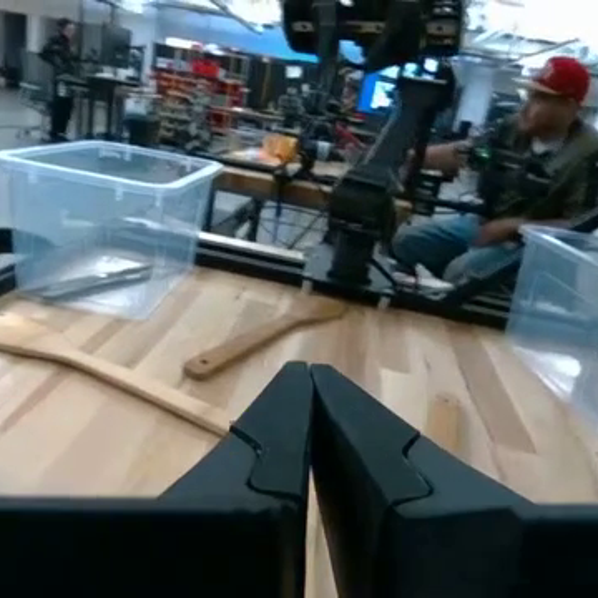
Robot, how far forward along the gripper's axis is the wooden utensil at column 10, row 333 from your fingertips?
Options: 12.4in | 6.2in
12.4in
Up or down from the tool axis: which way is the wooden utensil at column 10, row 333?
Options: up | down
down
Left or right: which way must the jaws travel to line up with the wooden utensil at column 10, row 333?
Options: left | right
left
